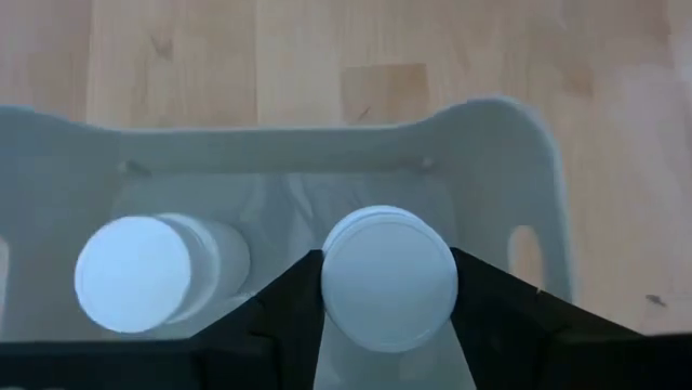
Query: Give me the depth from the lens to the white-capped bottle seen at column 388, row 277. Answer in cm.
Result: About 8.9 cm
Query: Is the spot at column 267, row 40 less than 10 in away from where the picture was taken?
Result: Yes
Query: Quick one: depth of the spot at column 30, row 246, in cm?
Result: About 13.6 cm
